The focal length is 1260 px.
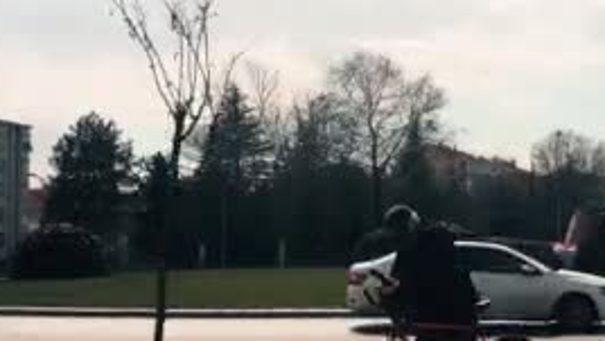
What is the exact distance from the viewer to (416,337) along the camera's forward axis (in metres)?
9.05

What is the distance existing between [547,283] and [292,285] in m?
16.4

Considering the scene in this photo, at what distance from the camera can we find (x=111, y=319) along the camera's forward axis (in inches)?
1011

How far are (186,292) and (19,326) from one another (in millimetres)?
10324

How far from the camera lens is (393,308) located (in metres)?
9.18

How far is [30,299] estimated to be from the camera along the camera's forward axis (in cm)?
3158

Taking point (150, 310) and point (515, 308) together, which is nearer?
point (515, 308)

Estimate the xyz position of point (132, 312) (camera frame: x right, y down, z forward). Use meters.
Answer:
(-3.51, 2.95, 26.35)

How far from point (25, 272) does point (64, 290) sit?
11.8 metres

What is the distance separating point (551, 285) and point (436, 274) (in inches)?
505

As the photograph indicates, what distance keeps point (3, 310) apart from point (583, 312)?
43.1 feet

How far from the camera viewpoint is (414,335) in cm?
905

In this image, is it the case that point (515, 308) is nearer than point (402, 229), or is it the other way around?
point (402, 229)

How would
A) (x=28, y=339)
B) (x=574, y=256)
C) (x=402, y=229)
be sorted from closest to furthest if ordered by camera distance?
1. (x=402, y=229)
2. (x=28, y=339)
3. (x=574, y=256)

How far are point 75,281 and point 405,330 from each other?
1421 inches

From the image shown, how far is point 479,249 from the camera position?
22.0 m

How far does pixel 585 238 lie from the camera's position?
35.3 metres

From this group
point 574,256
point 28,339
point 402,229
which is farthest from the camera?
point 574,256

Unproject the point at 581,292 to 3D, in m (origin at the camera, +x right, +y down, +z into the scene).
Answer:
(4.83, 2.11, 21.46)

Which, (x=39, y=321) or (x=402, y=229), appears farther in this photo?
(x=39, y=321)

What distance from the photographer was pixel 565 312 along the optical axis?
2142 centimetres

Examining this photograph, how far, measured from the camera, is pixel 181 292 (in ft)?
112

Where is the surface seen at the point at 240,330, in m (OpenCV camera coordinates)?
(-1.07, 2.77, 21.83)
